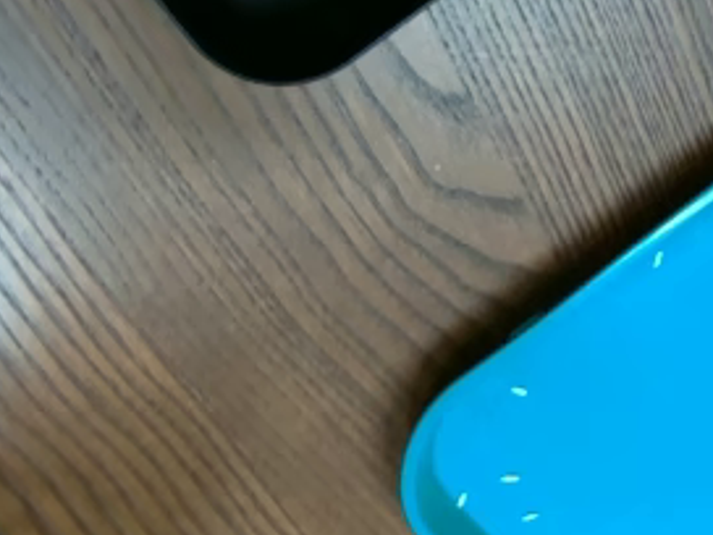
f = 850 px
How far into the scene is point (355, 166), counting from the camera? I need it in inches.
Approx. 9.7 in.
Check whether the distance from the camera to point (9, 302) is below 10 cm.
No.
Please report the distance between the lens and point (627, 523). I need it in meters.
Approx. 0.322 m.
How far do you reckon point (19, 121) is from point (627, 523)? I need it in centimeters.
Approx. 25.2 cm.
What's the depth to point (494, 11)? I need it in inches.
Approx. 9.1 in.
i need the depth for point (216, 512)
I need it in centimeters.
Approx. 29.6 cm.
